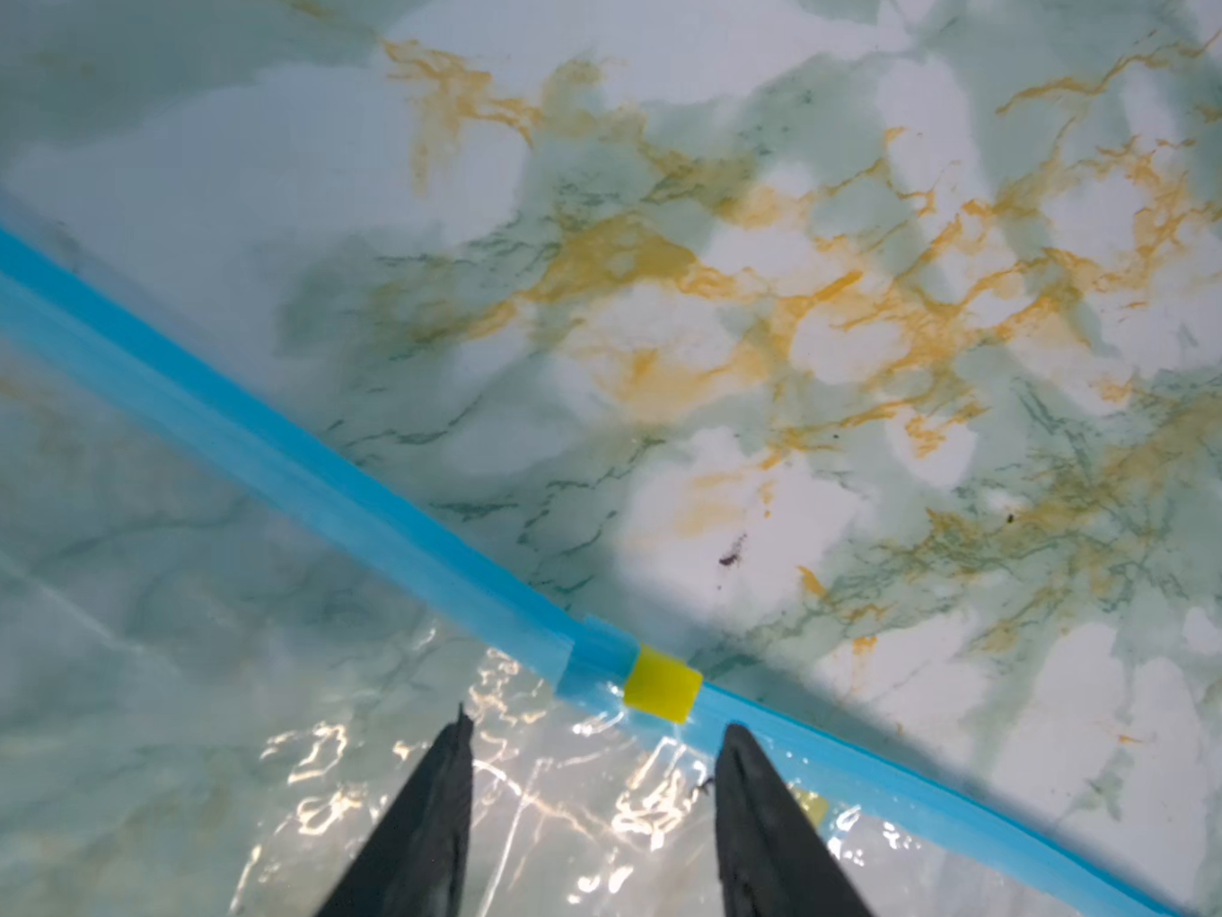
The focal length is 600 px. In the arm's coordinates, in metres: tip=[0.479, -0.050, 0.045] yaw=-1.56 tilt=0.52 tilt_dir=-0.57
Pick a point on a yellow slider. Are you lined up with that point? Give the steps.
Yellow slider: at (663, 683)
Spot straight below the gripper: (541, 673)
Gap right in the picture ≈ 0.023 m
Gap up in the picture ≈ -0.002 m
Picture right, in the arm's axes = (cos(yaw), sin(yaw)) = (cos(-1.56), sin(-1.56)) = (0.011, -1.000)
Picture up, in the arm's axes = (-sin(yaw), cos(yaw)) = (1.000, 0.011)
Move = gap right * picture right + gap up * picture up = 0.023 * (0.011, -1.000) + (-0.002) * (1.000, 0.011) = (-0.002, -0.023) m
Target = tip + move = (0.479, -0.050) + (-0.002, -0.023) = (0.477, -0.073) m
Distance to move = sqrt((-0.002)^2 + (-0.023)^2) = 0.023 m
Lined up (within 0.02 m)? 0.023 >= 0.02, so no
